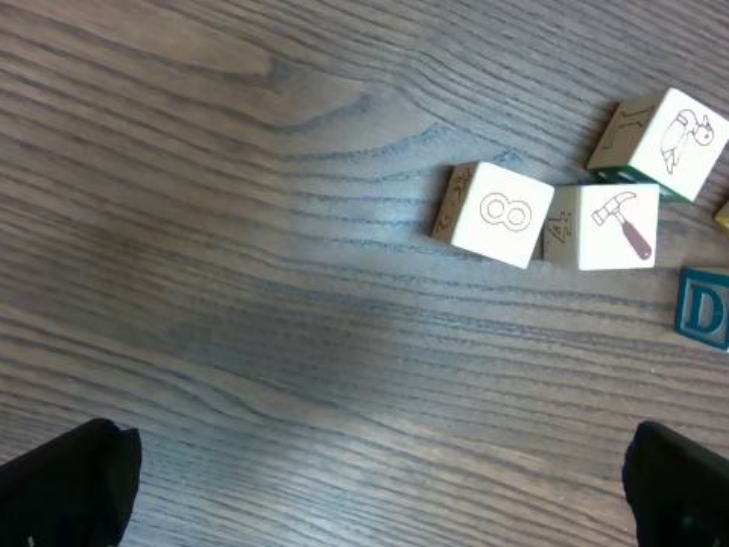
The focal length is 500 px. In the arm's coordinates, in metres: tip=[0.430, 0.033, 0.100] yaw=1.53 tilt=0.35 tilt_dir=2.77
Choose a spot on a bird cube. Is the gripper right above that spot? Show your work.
Bird cube: pixel (665, 135)
Going straight down, the gripper lands at: (329, 326)
Offset right in the image ≈ 0.116 m
Offset up in the image ≈ 0.073 m
Image right, in the arm's axes = (cos(yaw), sin(yaw)) = (cos(1.53), sin(1.53)) = (0.041, 0.999)
Image up, in the arm's axes = (-sin(yaw), cos(yaw)) = (-0.999, 0.041)
Move = offset right × image right + offset up × image up = 0.116 × (0.041, 0.999) + 0.073 × (-0.999, 0.041) = (-0.068, 0.119) m
Target = tip + move = (0.430, 0.033) + (-0.068, 0.119) = (0.362, 0.152) m
Length of the move = √((-0.068)² + 0.119²) = 0.137 m
Lined up (within 0.02 m)? 0.137 ≥ 0.02, so no
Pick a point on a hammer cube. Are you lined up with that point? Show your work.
Hammer cube: pixel (600, 222)
Going straight down, the gripper lands at: (329, 326)
Offset right in the image ≈ 0.093 m
Offset up in the image ≈ 0.043 m
Image right, in the arm's axes = (cos(yaw), sin(yaw)) = (cos(1.53), sin(1.53)) = (0.041, 0.999)
Image up, in the arm's axes = (-sin(yaw), cos(yaw)) = (-0.999, 0.041)
Move = offset right × image right + offset up × image up = 0.093 × (0.041, 0.999) + 0.043 × (-0.999, 0.041) = (-0.039, 0.095) m
Target = tip + move = (0.430, 0.033) + (-0.039, 0.095) = (0.391, 0.128) m
Length of the move = √((-0.039)² + 0.095²) = 0.103 m
Lined up (within 0.02 m)? 0.103 ≥ 0.02, so no
